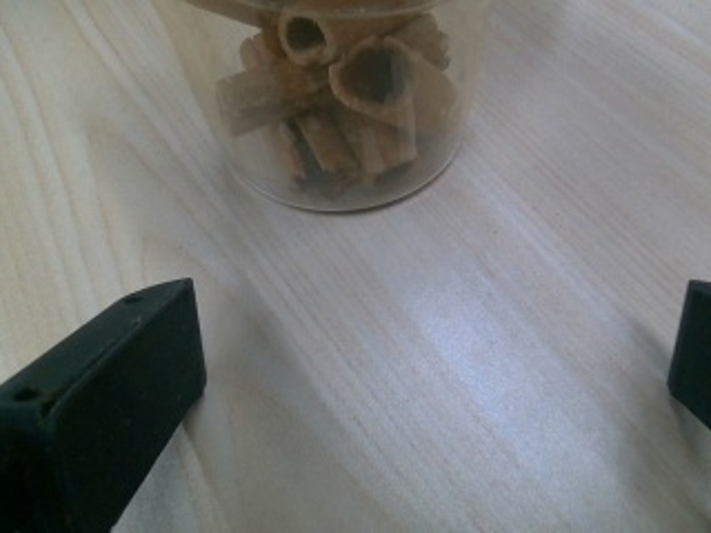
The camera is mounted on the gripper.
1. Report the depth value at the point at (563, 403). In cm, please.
Approx. 9.2 cm
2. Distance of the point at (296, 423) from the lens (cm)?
Approx. 9.4 cm
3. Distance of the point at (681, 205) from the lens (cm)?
Approx. 11.0 cm
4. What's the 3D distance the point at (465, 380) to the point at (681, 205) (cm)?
Approx. 6.9 cm
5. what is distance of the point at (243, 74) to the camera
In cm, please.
Approx. 9.1 cm
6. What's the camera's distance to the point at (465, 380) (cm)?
Approx. 9.5 cm
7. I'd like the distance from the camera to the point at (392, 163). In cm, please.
Approx. 10.4 cm
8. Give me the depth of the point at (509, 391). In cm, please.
Approx. 9.3 cm
